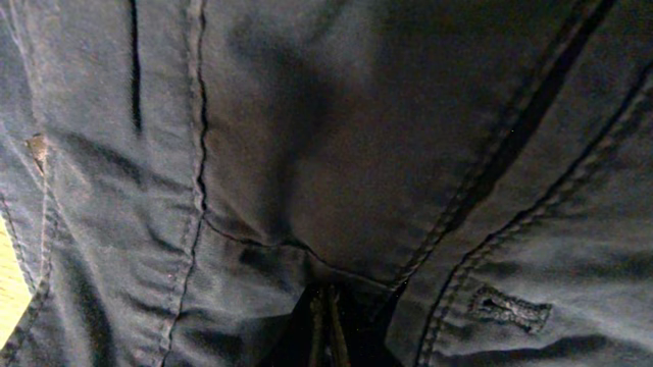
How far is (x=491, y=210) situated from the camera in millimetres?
78

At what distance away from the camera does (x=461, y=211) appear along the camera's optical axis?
0.262ft

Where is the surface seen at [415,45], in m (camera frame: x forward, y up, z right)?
(0.065, 0.027, 0.017)

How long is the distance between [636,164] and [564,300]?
3.8 centimetres

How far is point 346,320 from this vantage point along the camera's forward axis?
69mm

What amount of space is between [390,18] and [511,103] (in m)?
0.031

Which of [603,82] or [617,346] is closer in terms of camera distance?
[603,82]

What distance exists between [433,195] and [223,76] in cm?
5.5

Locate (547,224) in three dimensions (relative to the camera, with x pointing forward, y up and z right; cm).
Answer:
(7.6, -0.9, 5.0)

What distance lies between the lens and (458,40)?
0.064 m

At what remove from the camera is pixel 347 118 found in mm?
73

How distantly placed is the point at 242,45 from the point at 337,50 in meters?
0.020

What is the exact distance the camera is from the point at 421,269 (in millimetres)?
88

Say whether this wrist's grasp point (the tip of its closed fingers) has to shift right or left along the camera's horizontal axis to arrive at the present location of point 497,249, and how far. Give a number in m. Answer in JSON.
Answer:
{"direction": "right", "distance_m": 0.042}

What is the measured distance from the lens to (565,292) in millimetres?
84

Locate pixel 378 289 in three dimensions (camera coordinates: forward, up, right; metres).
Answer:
(0.091, -0.029, 0.013)

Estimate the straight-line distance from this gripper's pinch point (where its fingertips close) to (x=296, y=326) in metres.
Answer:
0.029

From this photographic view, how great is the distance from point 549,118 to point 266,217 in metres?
0.069

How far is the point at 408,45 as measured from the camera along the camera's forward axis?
0.212 ft

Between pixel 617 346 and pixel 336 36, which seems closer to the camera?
pixel 336 36

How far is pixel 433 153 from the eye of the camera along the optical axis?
0.075m

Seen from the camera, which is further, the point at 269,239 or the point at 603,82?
the point at 269,239

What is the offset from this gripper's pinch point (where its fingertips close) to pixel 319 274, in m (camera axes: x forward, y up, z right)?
(-0.004, 0.009, -0.002)

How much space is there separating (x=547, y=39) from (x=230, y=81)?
0.065m
